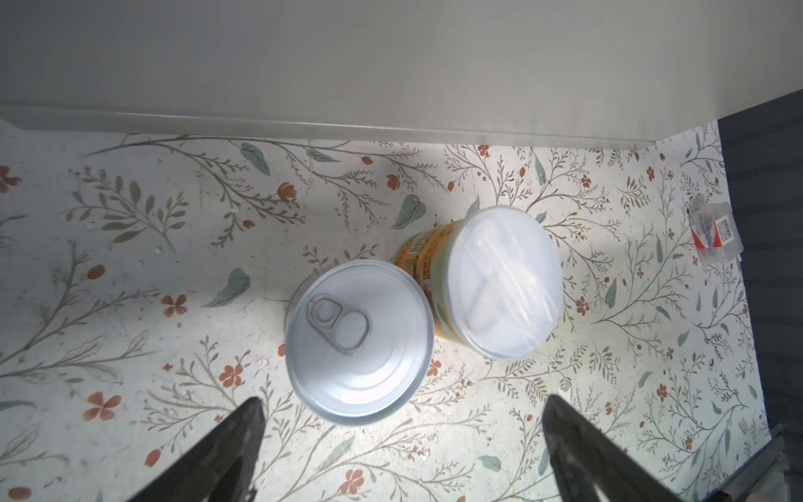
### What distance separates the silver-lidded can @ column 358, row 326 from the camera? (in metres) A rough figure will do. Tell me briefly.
From the lens, the silver-lidded can @ column 358, row 326 is about 0.14 metres away.

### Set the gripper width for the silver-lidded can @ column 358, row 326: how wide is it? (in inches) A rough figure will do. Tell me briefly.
The width across the silver-lidded can @ column 358, row 326 works out to 3 inches.

